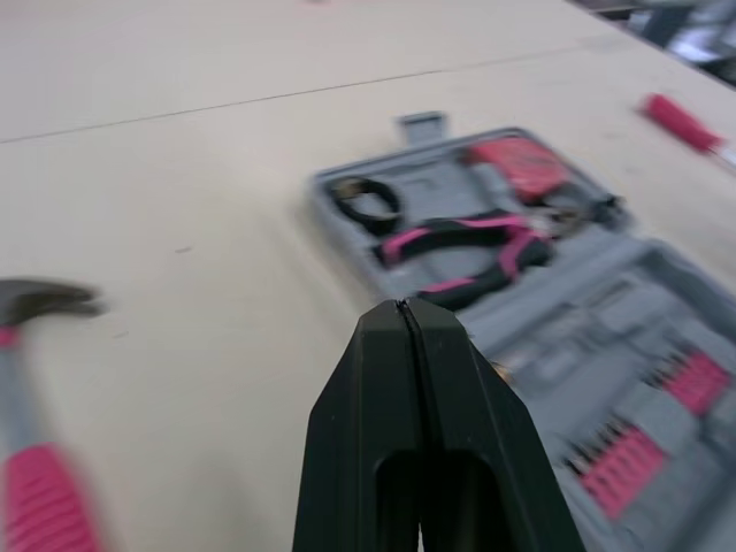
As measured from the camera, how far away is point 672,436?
0.194 m

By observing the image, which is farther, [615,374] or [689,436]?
[615,374]

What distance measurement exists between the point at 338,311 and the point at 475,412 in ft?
0.542

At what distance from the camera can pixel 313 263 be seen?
0.241m

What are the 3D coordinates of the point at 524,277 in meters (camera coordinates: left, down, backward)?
(-0.086, -0.001, -0.245)

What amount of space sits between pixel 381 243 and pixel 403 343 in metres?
0.166

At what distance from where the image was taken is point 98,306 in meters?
0.202

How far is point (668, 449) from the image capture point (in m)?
0.189

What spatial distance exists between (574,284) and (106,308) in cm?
23.7

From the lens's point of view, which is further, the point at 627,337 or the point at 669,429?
the point at 627,337

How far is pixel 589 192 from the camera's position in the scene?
0.320 m

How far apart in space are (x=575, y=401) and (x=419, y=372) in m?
0.168

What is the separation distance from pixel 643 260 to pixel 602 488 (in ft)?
0.561

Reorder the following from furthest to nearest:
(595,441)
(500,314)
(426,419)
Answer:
(500,314), (595,441), (426,419)

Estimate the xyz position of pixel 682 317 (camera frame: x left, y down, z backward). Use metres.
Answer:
(-0.183, 0.022, -0.257)

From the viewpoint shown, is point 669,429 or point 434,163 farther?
point 434,163

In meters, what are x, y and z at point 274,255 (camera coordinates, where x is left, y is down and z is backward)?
(0.049, -0.012, -0.239)

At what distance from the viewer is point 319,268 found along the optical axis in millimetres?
240

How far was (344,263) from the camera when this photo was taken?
0.242m

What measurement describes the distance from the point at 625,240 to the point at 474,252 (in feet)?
0.367

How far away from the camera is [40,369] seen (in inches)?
7.03

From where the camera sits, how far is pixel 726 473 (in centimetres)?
19.8

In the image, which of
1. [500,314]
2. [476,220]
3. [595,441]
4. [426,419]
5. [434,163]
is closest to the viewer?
[426,419]
